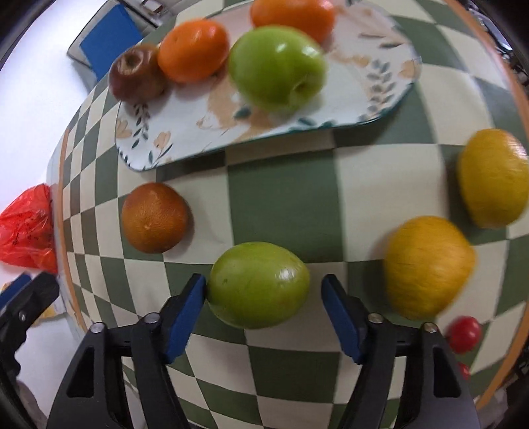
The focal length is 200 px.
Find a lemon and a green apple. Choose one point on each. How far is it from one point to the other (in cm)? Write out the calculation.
Lemon: pixel (430, 259), depth ≈ 6.6 cm
Green apple: pixel (258, 285), depth ≈ 9.9 cm
Offset across the image ≈ 7.8 cm
Depth offset = 9.9 - 6.6 = 3.3 cm
Distance = sqrt(offset across the image^2 + depth offset^2) = sqrt(7.8^2 + 3.3^2) = 8.5 cm
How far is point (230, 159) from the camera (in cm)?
15.1
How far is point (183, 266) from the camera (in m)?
0.174
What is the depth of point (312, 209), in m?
0.133
